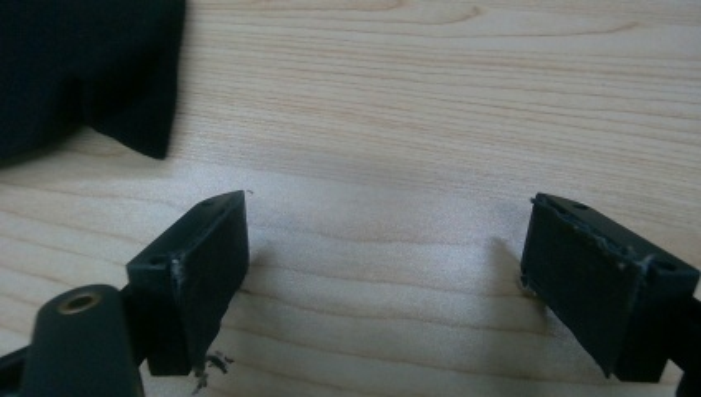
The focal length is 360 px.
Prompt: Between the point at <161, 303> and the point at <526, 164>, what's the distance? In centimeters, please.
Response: 11.4 cm

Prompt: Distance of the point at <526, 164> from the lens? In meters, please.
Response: 0.121 m

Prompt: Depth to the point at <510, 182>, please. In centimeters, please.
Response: 11.7 cm

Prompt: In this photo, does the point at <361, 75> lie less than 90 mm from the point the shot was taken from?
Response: no

